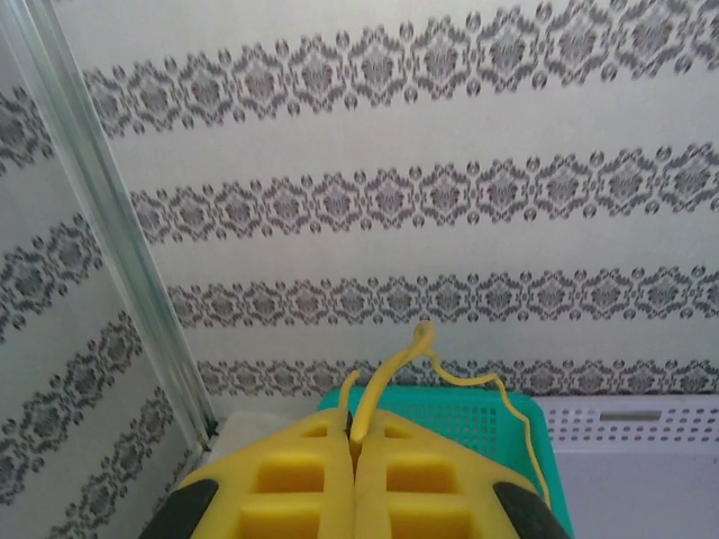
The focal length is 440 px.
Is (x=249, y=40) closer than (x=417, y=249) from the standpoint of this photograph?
Yes

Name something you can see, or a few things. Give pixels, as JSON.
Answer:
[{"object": "yellow cable", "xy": [393, 368]}]

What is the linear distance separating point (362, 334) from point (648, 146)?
14.89 inches

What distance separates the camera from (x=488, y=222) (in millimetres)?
485

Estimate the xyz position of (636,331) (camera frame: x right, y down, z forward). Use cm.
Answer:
(34.0, 7.0, 52.4)

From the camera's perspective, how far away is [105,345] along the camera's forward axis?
1.743 feet

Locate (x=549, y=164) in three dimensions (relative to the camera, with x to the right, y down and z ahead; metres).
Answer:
(0.200, -0.110, 0.444)

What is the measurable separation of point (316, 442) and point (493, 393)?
498 mm

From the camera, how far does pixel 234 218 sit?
20.75 inches

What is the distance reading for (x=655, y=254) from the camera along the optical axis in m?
0.474

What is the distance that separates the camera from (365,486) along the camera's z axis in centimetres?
6.4

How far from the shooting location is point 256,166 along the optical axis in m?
0.490

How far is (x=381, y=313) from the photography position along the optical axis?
56.6 centimetres

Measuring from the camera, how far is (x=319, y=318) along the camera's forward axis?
1.916 ft

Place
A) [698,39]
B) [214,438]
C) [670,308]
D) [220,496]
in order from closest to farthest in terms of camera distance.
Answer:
[220,496] → [698,39] → [670,308] → [214,438]

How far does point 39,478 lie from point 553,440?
582mm

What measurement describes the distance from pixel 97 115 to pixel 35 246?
0.518 ft

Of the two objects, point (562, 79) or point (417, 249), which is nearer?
point (562, 79)
